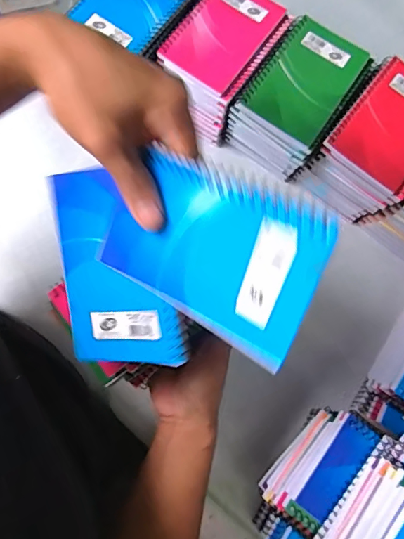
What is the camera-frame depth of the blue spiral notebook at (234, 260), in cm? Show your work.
Edge pixels: (118, 209), (312, 300)
Real span across the view ≈ 11.8 cm
Span in pixels = sqrt((312 - 118)^2 + (300 - 209)^2) = 214 px
Focal length ≈ 440 px
Depth = focal length * real span / span in pixels = 440 * 11.8 / 214 = 24.3 cm
